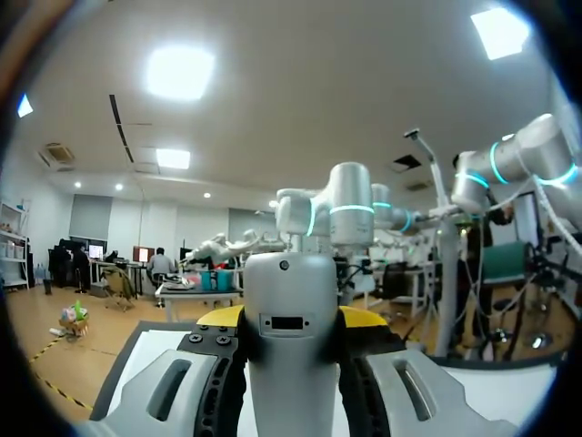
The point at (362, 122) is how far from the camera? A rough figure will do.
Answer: 2.1 metres
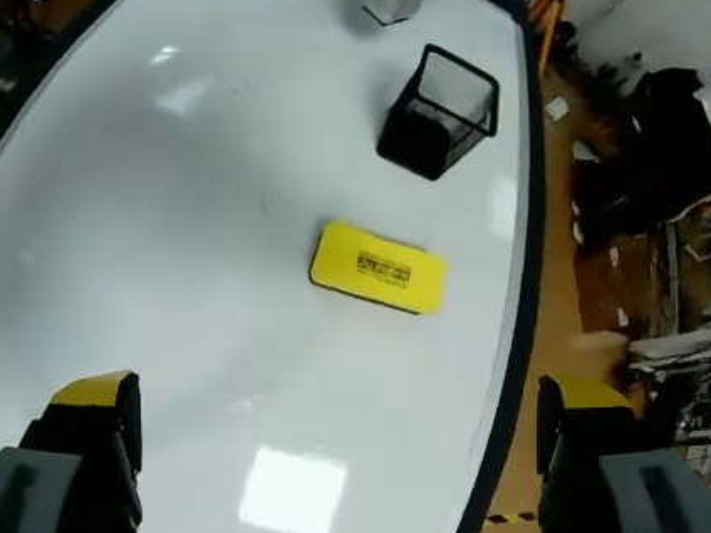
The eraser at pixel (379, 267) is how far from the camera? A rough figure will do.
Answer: 0.3 metres
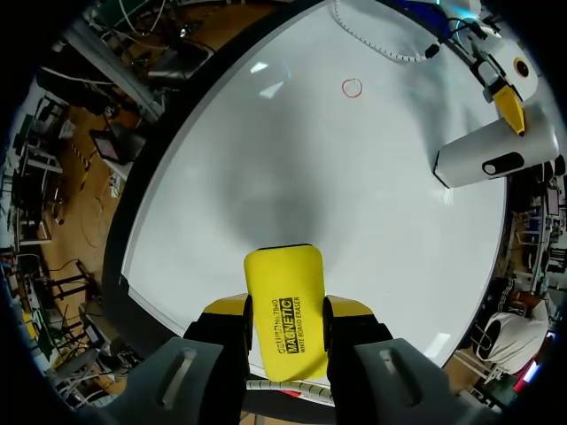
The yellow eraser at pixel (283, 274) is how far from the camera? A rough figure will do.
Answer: 0.1 metres
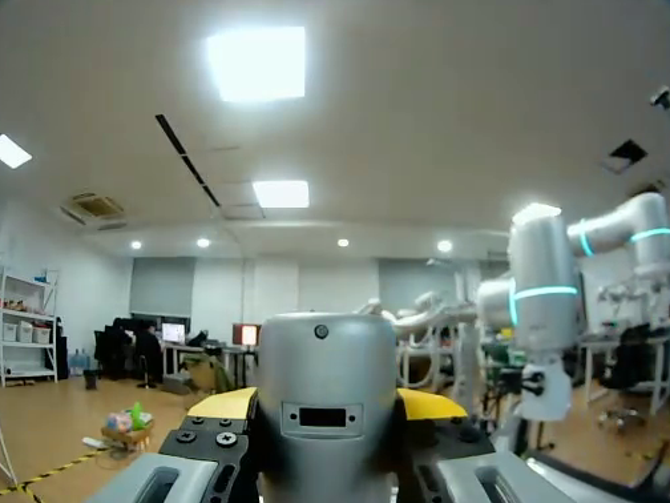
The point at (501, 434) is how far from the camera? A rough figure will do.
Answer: 0.3 metres
